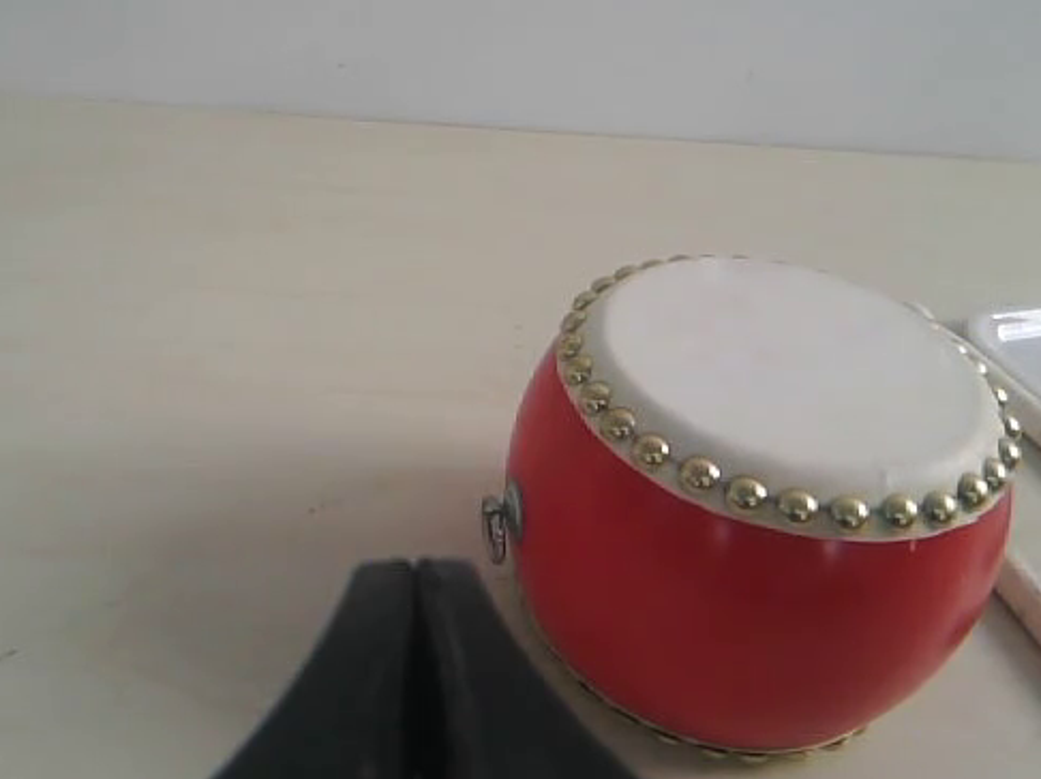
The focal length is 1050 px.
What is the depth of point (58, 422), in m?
0.41
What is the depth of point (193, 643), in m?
0.33
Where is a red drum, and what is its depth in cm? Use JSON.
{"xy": [752, 512], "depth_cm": 23.5}
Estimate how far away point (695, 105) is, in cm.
66.6
